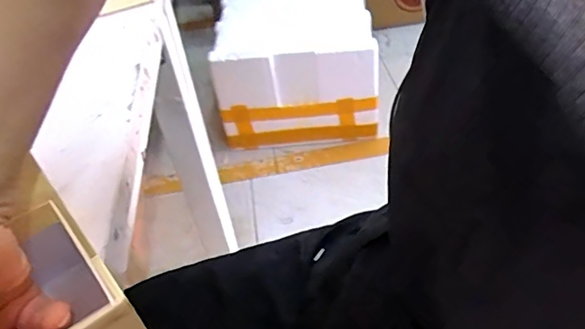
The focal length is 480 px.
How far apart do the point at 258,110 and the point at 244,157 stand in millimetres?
166

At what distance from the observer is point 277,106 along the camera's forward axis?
4.548 feet

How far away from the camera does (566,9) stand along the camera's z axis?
0.524ft

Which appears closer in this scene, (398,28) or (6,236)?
(6,236)

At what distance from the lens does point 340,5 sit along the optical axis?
1.62 metres

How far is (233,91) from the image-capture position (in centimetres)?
135.7

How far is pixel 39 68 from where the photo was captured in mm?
250

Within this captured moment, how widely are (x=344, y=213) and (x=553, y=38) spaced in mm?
1167

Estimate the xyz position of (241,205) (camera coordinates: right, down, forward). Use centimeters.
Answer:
(-13.8, 11.3, 135.7)

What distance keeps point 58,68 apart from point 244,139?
1.25 meters

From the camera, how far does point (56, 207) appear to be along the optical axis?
0.28 m

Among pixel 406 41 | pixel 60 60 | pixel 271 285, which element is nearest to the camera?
pixel 60 60

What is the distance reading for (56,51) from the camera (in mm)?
257

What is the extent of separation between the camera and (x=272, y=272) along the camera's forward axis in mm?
499

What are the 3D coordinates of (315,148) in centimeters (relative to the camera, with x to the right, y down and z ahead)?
(7.5, -4.9, 149.1)

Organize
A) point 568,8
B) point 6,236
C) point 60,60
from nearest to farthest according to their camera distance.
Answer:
1. point 568,8
2. point 6,236
3. point 60,60

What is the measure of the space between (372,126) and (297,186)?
0.30 metres

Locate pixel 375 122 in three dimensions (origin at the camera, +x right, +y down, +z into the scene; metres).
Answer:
(0.257, -0.127, 1.450)

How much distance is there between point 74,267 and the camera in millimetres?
308

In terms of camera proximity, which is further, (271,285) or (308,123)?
(308,123)

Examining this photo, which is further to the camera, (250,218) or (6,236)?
(250,218)

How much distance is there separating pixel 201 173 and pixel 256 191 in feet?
1.62

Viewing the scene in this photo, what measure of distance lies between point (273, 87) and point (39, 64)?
1112 mm
